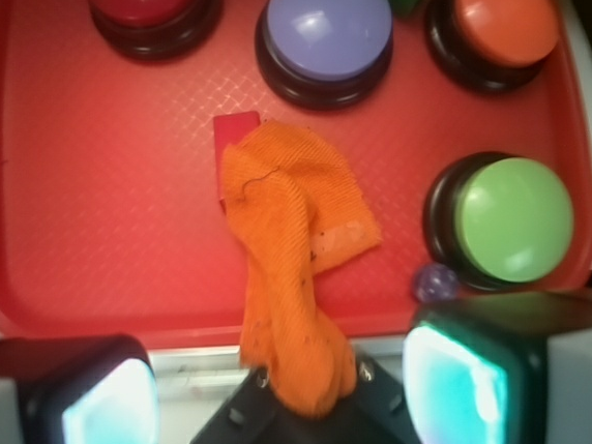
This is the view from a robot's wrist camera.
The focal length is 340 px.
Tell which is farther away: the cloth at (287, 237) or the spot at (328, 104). the spot at (328, 104)
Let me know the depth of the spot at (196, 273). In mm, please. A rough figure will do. about 221 mm
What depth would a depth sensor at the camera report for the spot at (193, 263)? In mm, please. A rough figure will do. about 221 mm
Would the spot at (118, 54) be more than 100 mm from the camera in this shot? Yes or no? yes
